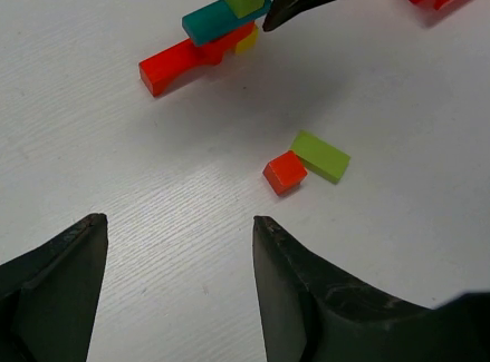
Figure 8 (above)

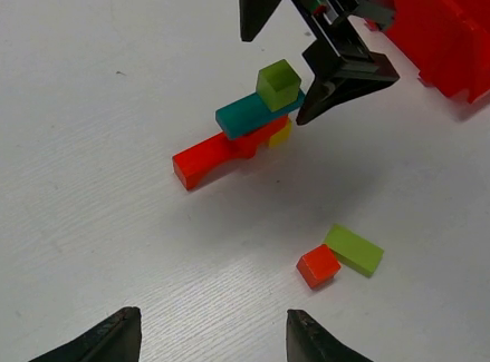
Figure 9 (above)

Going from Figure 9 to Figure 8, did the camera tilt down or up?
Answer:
down
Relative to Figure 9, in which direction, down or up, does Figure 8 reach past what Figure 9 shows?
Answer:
down
